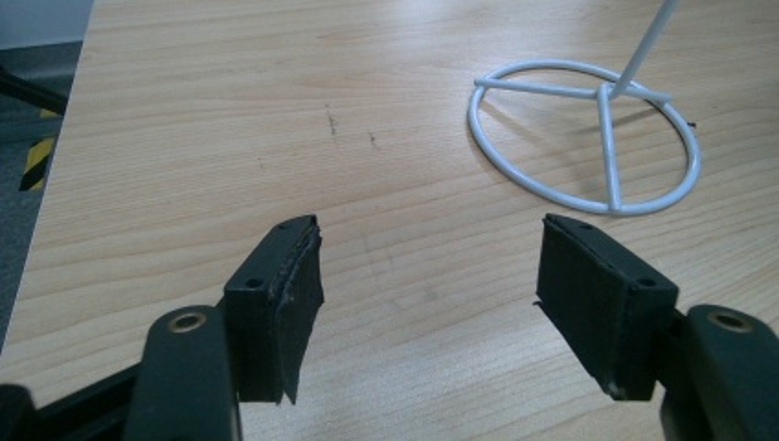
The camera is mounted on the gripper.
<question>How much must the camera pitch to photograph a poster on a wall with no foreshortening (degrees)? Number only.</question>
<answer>53</answer>
